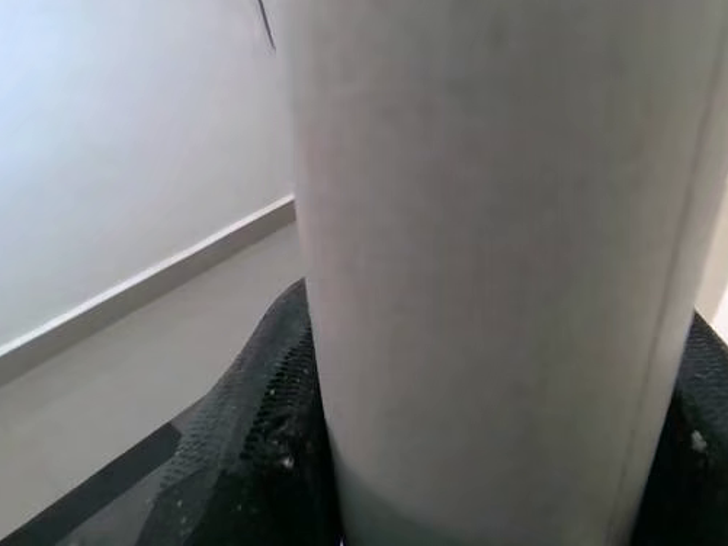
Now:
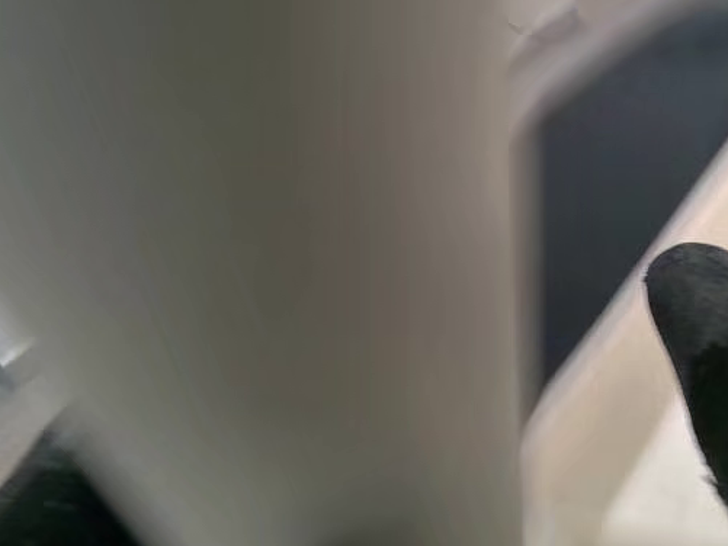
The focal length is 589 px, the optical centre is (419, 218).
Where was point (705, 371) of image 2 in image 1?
on the gripper
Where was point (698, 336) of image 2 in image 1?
on the gripper
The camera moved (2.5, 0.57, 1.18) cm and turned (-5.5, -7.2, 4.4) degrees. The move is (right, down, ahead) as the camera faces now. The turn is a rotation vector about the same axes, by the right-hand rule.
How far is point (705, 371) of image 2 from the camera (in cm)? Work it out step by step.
In image 1: it moves with the camera, so can't triangulate
Depth ≈ 7.5 cm
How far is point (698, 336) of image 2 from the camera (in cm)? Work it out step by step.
In image 1: it moves with the camera, so can't triangulate
Depth ≈ 7.7 cm
